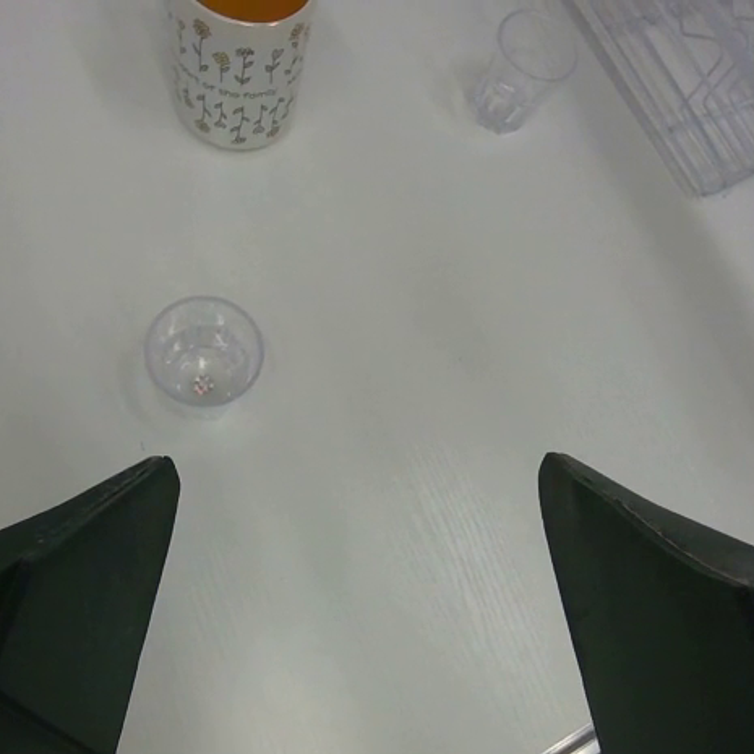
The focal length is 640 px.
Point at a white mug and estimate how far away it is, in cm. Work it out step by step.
Location: (237, 68)
Opposite edges: (174, 75), (300, 75)
Size in the image = 300 - 174 = 126 px
Actual size ≈ 8.2 cm
Depth = focal length * actual size / size in the image = 640 * 8.2 / 126 = 41.7 cm
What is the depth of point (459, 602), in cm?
40.6
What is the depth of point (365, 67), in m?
0.51
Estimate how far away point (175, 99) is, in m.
0.46
